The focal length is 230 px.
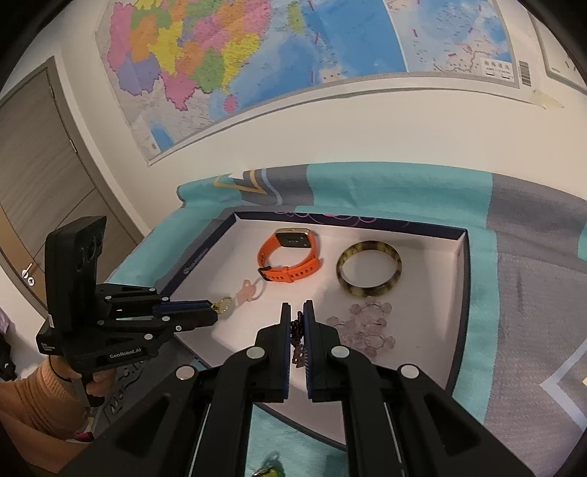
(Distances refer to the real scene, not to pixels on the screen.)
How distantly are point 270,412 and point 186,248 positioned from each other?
312mm

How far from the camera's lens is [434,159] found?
21.3 centimetres

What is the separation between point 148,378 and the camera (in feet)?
0.620

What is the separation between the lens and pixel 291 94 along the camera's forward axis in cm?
25.0

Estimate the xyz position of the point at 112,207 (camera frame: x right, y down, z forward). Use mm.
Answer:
(-1135, -289, 1037)

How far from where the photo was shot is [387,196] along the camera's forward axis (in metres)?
0.265

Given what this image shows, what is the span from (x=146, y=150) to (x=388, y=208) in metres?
0.726

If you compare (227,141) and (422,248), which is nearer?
(422,248)

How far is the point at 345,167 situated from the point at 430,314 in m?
0.216

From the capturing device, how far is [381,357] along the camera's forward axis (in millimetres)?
142

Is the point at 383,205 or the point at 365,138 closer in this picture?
the point at 365,138

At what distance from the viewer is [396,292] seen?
0.175 metres

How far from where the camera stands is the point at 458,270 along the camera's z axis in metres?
0.159

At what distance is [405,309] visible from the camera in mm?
161

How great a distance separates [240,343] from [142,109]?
0.645 metres

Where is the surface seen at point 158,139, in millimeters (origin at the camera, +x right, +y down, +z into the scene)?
(-379, -318, 480)

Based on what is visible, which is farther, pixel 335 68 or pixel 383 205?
pixel 383 205

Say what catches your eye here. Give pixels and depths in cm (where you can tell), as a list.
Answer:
- colourful wall map [257, 62]: 22.7 cm
- grey-brown door [40, 176]
